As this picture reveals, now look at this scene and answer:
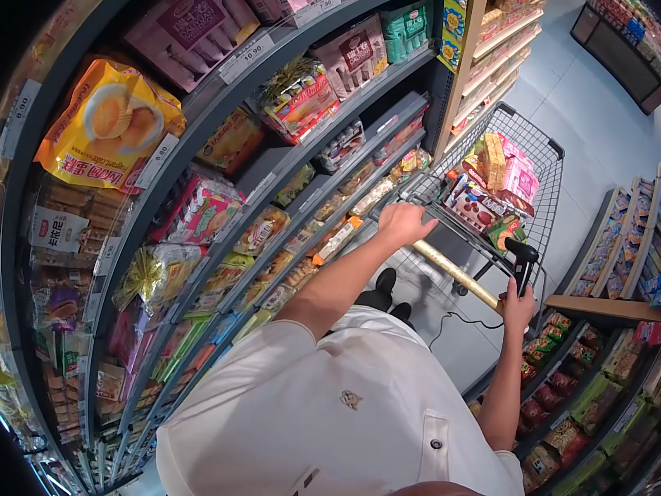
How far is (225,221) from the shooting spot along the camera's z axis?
0.586 meters

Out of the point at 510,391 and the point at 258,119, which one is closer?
the point at 510,391

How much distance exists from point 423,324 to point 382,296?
1.057 ft

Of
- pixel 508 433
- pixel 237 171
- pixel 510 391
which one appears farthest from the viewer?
pixel 237 171

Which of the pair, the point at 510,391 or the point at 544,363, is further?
the point at 544,363

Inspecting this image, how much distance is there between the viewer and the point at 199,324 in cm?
87.9

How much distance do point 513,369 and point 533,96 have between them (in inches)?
76.83

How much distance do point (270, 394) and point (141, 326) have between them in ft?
1.904

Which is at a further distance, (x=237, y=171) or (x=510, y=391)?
(x=237, y=171)

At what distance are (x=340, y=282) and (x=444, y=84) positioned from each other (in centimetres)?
79.9

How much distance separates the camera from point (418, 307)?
1.359m

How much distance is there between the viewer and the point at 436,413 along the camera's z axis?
0.220 metres

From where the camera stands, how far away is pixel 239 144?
0.583 metres

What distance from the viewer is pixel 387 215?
0.524 meters

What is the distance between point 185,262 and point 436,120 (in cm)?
107.3

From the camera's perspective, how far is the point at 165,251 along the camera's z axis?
18.68 inches

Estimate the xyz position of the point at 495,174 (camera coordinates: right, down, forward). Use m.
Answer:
(0.586, -0.272, 0.745)

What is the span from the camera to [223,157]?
577mm

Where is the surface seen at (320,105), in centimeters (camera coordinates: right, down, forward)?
(-2.9, -33.3, 52.6)

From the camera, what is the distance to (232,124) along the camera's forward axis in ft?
1.660

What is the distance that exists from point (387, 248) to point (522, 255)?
31.7 cm

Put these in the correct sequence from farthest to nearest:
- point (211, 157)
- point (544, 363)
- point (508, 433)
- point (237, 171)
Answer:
1. point (544, 363)
2. point (237, 171)
3. point (211, 157)
4. point (508, 433)

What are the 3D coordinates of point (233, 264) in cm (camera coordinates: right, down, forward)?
(-31.7, 5.1, 78.7)
